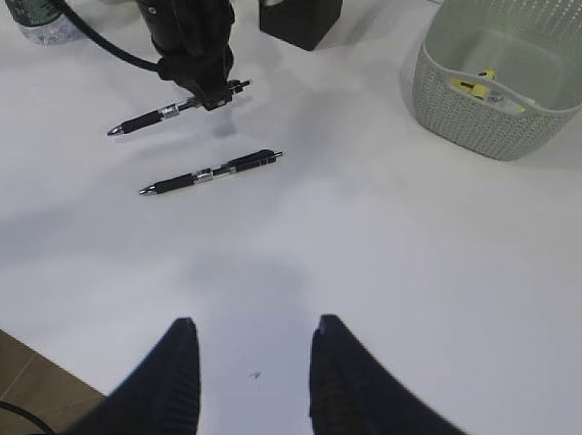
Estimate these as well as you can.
1. How far ahead of the fingertips, in the direction they point, is the basket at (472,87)?
14.6 in.
2. hmm, the basket... left of my hand or right?
Right.
